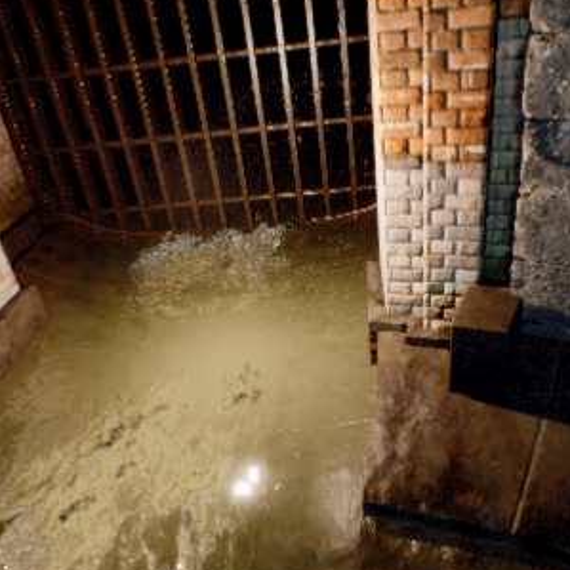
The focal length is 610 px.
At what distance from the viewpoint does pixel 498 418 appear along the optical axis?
11.3ft

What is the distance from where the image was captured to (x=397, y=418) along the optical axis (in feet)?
11.8

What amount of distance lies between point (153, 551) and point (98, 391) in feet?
6.23

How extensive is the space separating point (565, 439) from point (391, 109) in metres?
2.12

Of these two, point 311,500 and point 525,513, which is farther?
point 311,500

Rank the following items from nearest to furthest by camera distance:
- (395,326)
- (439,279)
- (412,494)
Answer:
(412,494) < (439,279) < (395,326)

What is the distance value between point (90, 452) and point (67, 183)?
4017 millimetres

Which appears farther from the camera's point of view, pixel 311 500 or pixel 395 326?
pixel 395 326

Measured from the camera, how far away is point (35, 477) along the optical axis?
406 cm

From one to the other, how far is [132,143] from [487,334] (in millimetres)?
4888

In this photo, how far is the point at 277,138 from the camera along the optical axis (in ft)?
38.6

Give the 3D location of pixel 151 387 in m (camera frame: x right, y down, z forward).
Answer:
(-1.09, 0.87, 4.94)

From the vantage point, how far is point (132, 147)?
23.1ft

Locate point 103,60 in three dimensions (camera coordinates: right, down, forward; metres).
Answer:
(-1.79, -2.16, 6.59)

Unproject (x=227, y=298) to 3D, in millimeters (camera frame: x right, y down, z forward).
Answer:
(-568, 186, 6209)

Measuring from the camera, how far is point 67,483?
403 centimetres

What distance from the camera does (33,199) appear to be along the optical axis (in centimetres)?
730

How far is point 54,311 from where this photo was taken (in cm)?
599

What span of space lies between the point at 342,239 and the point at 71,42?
3.31 meters

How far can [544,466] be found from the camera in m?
3.12

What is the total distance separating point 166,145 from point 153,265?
14.7ft

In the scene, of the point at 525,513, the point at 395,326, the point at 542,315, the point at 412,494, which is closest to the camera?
the point at 525,513

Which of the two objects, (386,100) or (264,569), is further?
(386,100)
